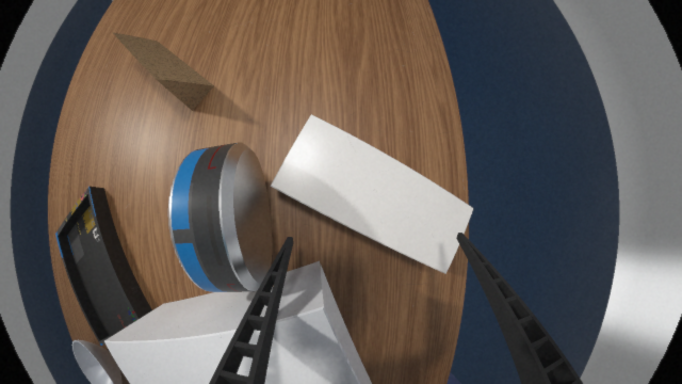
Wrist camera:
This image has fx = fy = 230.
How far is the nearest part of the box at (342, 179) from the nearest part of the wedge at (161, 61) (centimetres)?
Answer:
roughly 10.2 centimetres
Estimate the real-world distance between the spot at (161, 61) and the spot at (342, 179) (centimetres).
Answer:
roughly 19.2 centimetres
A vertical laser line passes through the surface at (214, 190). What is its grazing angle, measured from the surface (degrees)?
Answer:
roughly 74°
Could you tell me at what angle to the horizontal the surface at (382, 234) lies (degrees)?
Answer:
roughly 0°
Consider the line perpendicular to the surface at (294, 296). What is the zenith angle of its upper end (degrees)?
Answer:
roughly 90°
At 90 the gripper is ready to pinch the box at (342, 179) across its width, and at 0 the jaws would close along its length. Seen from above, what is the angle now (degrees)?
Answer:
roughly 28°
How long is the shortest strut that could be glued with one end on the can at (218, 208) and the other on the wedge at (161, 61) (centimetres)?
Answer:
roughly 6.8 centimetres
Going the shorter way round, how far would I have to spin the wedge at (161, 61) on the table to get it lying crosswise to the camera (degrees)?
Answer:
roughly 38°
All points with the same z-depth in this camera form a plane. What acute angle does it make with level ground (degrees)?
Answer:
roughly 8°
